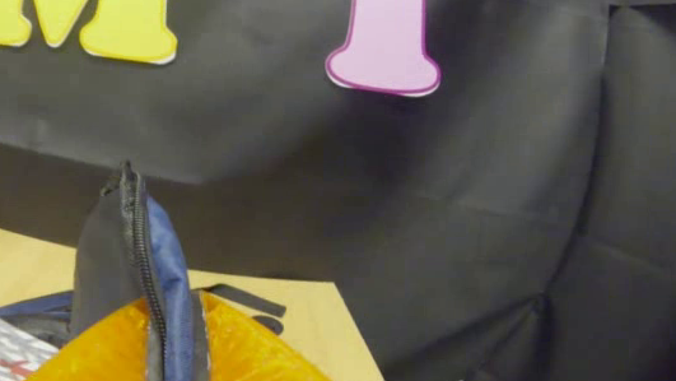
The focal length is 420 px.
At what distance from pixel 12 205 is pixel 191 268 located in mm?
330

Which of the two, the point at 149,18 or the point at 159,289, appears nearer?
the point at 159,289

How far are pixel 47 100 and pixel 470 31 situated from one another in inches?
25.62

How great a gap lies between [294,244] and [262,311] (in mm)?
131

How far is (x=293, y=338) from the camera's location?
22.68 inches

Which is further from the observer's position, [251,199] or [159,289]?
[251,199]

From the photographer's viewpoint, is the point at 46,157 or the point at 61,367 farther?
the point at 46,157

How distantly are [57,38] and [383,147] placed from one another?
522 mm

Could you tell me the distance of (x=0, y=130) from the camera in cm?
48.5

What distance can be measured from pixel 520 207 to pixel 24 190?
2.715 feet

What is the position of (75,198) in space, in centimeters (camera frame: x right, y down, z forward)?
(-39.4, 2.0, 54.9)

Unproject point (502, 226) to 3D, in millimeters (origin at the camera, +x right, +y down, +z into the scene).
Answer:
(296, 75, 695)

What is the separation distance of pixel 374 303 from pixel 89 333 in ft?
2.195

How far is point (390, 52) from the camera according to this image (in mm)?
551

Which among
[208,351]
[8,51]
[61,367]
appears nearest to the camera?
[61,367]

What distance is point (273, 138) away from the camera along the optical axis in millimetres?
579

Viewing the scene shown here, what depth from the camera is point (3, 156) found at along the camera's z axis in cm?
49.7

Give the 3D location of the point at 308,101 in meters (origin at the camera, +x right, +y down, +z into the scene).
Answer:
(-0.037, -0.139, 0.569)

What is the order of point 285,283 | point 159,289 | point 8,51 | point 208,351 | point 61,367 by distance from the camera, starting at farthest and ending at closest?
point 285,283, point 8,51, point 159,289, point 208,351, point 61,367

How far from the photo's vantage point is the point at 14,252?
0.510 metres

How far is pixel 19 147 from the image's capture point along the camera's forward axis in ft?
1.636

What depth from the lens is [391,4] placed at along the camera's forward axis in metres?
0.530

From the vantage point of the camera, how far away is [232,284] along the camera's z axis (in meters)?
0.659
